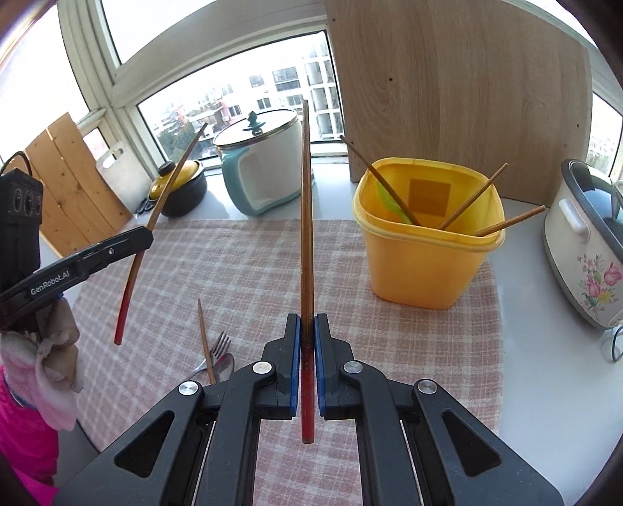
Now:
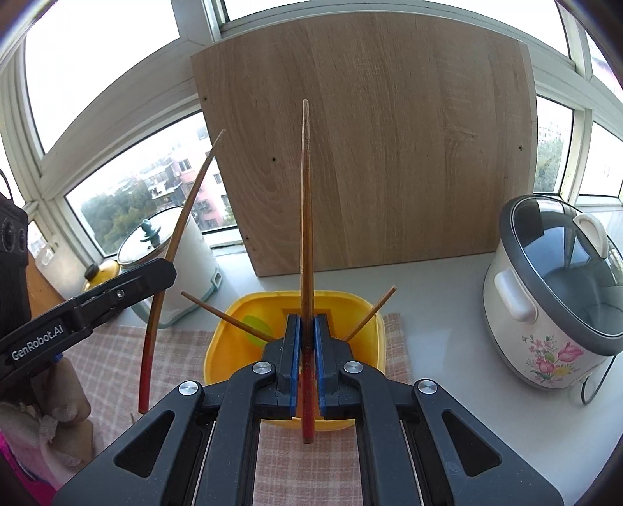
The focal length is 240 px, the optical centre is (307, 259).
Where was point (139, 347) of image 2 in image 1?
[214, 237]
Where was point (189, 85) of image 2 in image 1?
[315, 8]
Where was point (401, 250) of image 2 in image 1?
hidden
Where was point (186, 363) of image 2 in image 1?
[276, 247]
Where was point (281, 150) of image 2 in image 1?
[398, 73]
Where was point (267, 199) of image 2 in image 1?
[378, 110]
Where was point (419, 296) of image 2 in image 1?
hidden
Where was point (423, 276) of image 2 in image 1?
hidden
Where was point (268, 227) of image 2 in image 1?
[374, 134]
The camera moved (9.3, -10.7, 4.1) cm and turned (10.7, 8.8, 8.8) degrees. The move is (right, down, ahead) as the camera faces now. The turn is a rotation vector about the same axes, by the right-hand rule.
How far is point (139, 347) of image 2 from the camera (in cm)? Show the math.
Match in image 1: (214, 237)
Lens distortion: too large to triangulate
Depth ~ 36.8 cm
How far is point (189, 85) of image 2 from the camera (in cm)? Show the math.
Match in image 1: (315, 8)
Lens distortion: too large to triangulate
Depth ~ 27.4 cm
